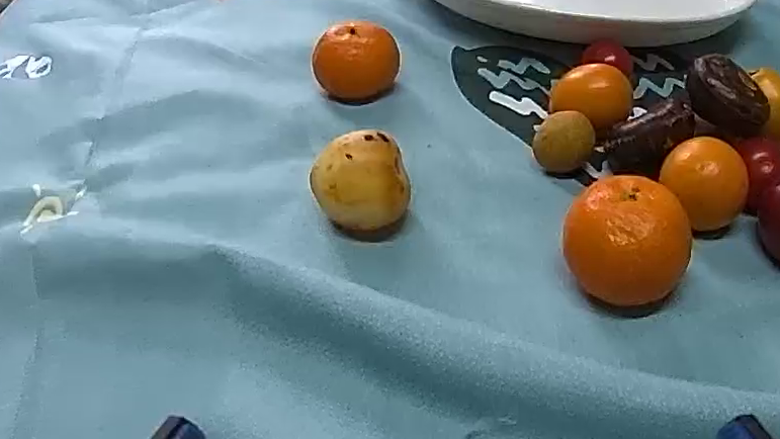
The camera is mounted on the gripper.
Sliding the camera sideways to centre the separate orange at 624,237, which way should it move, right or left?
Answer: right
After a pan to centre the separate orange at 624,237 that goes twice as far as needed, on which side of centre does the separate orange at 624,237 end up, right or left?
Answer: left
